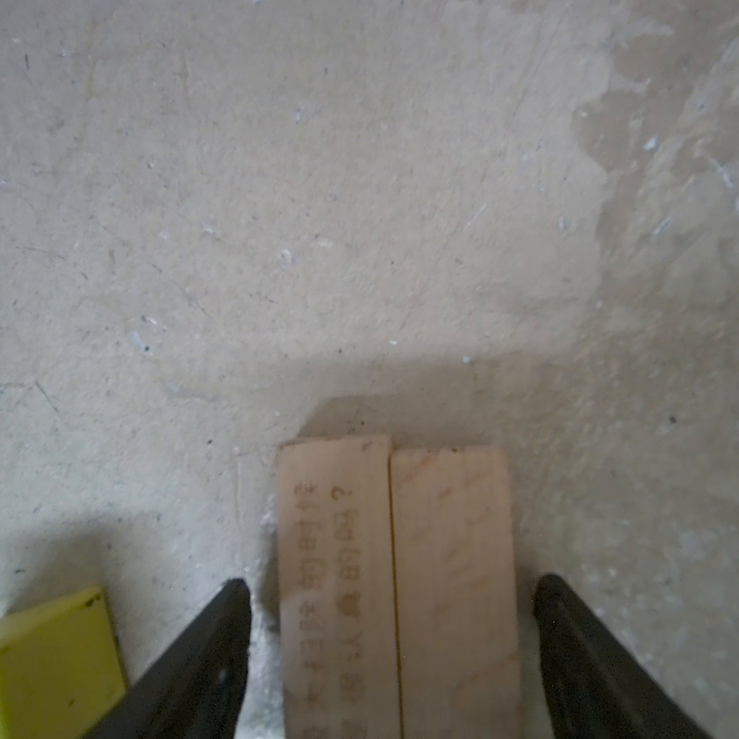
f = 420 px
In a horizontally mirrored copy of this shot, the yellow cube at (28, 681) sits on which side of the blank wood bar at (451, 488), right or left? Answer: right
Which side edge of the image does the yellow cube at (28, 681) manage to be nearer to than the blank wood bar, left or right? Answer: left
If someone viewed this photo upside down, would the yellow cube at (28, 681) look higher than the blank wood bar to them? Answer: yes
